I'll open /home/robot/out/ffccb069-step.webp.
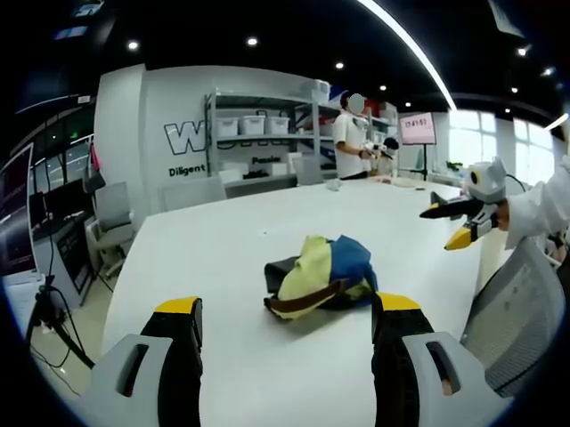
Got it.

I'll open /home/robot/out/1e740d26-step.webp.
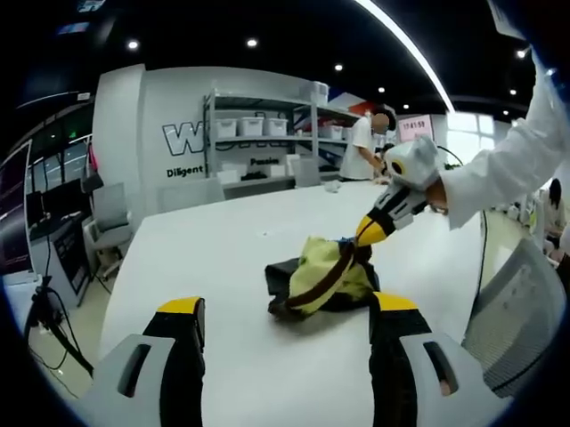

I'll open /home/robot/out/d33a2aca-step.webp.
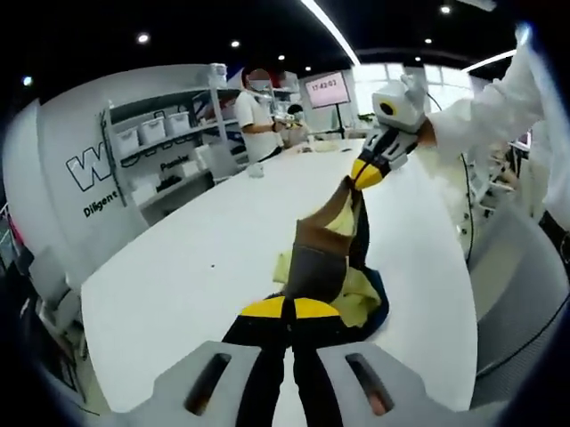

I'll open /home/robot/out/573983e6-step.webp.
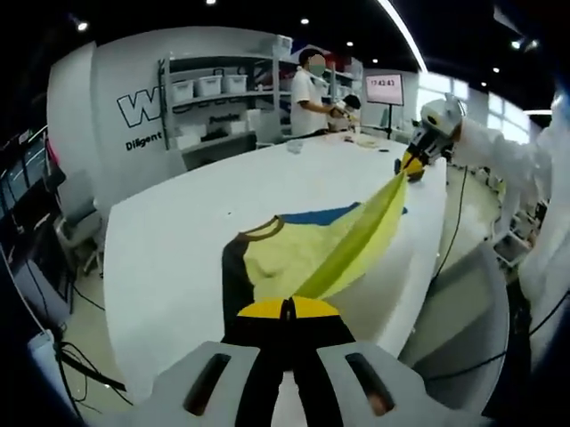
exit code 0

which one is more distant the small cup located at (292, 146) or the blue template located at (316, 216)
The small cup
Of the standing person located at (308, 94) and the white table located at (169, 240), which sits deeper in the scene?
The standing person
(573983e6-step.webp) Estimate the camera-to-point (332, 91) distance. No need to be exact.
Approximately 3.0 metres
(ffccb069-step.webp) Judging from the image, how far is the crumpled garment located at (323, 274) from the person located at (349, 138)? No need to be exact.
Approximately 1.7 metres
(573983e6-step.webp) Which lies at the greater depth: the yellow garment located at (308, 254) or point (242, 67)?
Point (242, 67)
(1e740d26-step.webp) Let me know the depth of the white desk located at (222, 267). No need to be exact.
Approximately 0.4 metres
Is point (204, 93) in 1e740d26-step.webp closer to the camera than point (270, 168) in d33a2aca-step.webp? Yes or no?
No
